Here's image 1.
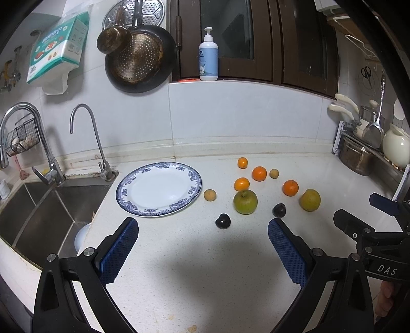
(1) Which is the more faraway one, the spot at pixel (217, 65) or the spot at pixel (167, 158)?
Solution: the spot at pixel (167, 158)
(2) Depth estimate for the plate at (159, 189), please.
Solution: 38.0 centimeters
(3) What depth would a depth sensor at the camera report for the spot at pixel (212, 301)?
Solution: 16.6 centimeters
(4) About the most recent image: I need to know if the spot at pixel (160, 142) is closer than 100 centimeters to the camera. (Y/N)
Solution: Y
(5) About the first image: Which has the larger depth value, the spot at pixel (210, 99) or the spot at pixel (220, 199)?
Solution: the spot at pixel (210, 99)
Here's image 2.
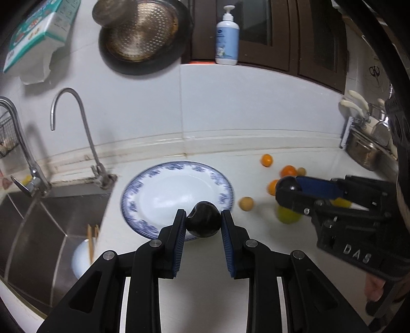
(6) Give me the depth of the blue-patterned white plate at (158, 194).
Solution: 30.9 centimeters
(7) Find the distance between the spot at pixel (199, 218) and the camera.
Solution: 11.0 centimeters
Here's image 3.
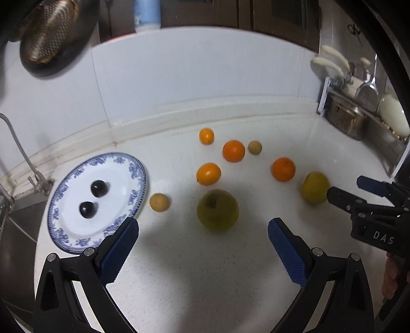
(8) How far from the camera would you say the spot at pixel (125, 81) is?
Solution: 26.8 centimeters
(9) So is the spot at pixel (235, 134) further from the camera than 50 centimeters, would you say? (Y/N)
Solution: N
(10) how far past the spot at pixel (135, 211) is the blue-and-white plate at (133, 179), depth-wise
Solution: 4.8 centimeters
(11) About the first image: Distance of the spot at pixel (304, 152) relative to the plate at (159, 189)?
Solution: 57.6 centimeters
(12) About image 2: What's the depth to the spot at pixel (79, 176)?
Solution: 36.6 centimeters
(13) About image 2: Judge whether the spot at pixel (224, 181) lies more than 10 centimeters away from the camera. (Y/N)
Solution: Y
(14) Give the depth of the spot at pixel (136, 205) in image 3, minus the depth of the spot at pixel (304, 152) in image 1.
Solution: -35.1 centimeters
